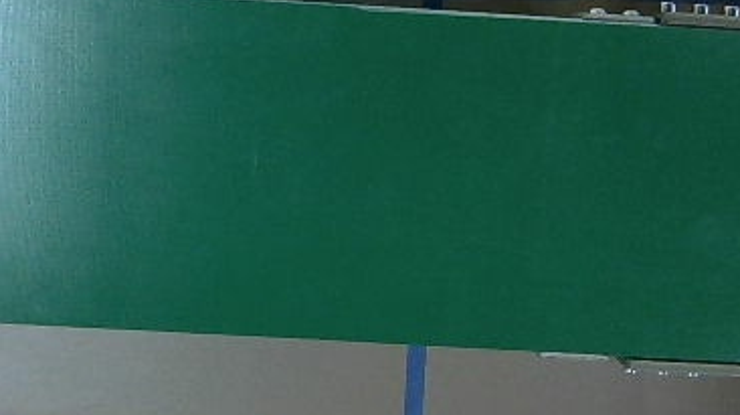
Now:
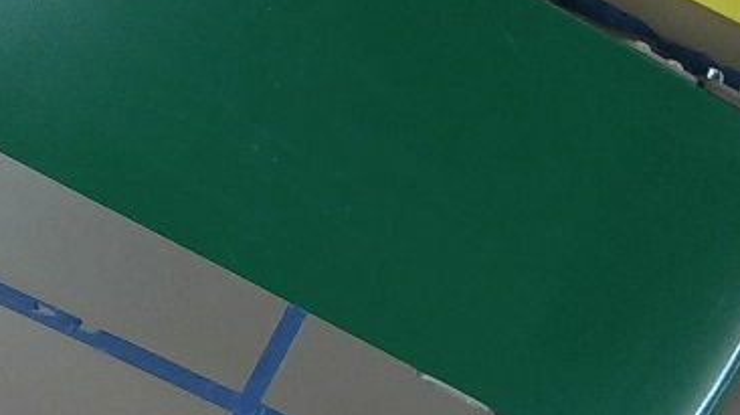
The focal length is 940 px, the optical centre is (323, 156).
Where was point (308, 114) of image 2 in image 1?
[354, 189]
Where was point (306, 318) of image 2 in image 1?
[426, 351]
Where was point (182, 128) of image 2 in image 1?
[261, 245]
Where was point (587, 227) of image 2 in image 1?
[620, 177]
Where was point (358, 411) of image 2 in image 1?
[507, 403]
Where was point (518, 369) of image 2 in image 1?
[618, 315]
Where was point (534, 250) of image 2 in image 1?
[586, 214]
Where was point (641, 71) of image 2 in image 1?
[605, 34]
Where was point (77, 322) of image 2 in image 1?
out of view
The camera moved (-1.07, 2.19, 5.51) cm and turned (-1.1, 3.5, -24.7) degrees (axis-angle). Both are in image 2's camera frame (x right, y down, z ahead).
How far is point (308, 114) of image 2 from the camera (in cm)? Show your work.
In image 1: (354, 189)
Lens distortion: small
Without the rotation = (354, 189) rotated by (1.1, -3.5, 24.7) degrees = (286, 169)
Parallax in y = 169 − 114 = 55 px
Pixels from centre = 169 − 156 = 13 px
Depth = (focal length × move down − pixels from centre × move ahead) ÷ parallax = (940 × 2.19 − 13 × 5.51) ÷ 55 = (2058.6 − 71.63) ÷ 55 = 1986.97 ÷ 55 = 36.1 cm
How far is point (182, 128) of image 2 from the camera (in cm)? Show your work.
In image 1: (261, 245)
Lens distortion: small
Without the rotation = (261, 245) rotated by (1.1, -3.5, 24.7) degrees = (177, 181)
Parallax in y = 181 − 128 = 53 px
Pixels from centre = 181 − 156 = 25 px
Depth = (focal length × move down − pixels from centre × move ahead) ÷ parallax = (940 × 2.19 − 25 × 5.51) ÷ 53 = (2058.6 − 137.75) ÷ 53 = 1920.85 ÷ 53 = 36.2 cm
